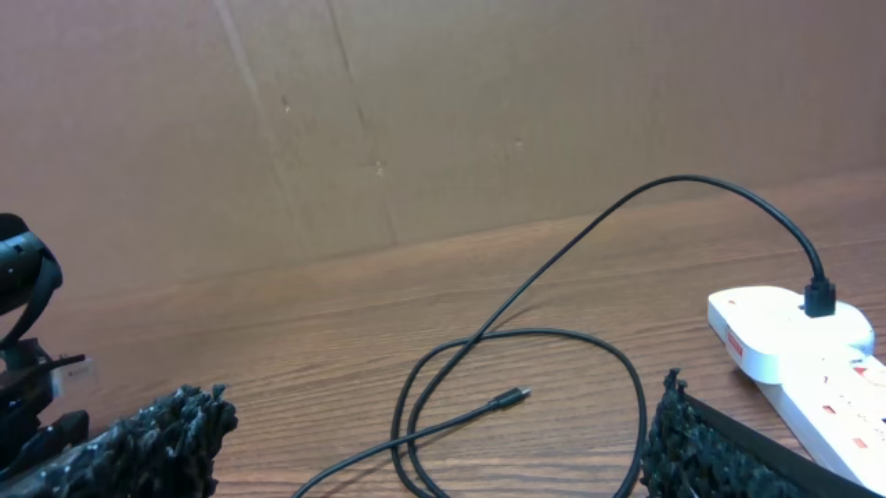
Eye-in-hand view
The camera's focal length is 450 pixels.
**How far is it from the fingertips to the black connector located at (820,306), in millimetres?**
278 mm.

